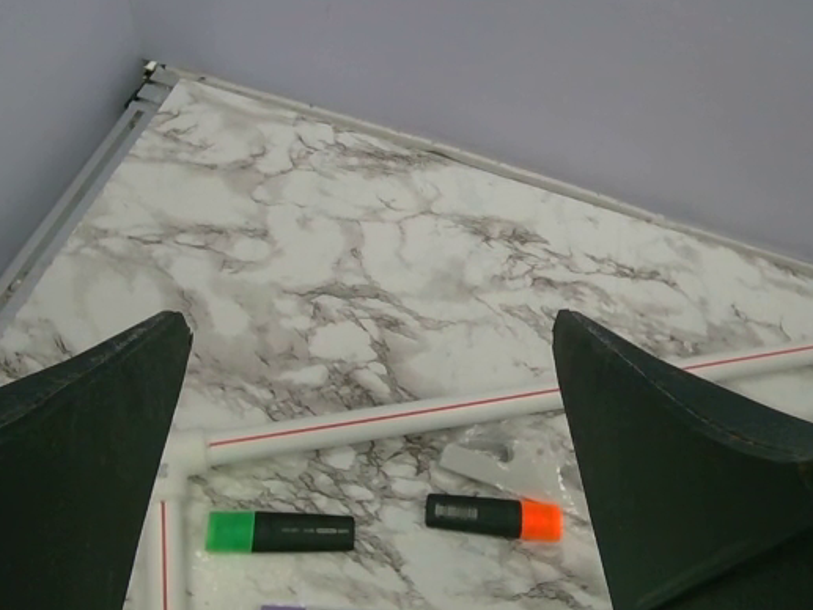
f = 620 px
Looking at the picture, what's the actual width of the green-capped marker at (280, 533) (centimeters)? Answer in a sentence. In reality, the green-capped marker at (280, 533) is 3 centimeters wide.
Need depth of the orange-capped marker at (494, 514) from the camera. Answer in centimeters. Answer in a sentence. The camera is separated from the orange-capped marker at (494, 514) by 47 centimeters.
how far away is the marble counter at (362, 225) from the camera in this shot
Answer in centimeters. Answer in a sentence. Relative to the camera, the marble counter at (362, 225) sits at a depth of 61 centimeters.
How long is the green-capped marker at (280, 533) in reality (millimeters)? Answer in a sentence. The object referred to as the green-capped marker at (280, 533) is roughly 103 millimeters long.
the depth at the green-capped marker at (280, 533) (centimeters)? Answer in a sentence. The camera sees the green-capped marker at (280, 533) at a depth of 44 centimeters.
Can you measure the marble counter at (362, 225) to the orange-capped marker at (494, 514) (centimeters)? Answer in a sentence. The straight-line distance between the marble counter at (362, 225) and the orange-capped marker at (494, 514) is 29 centimeters.
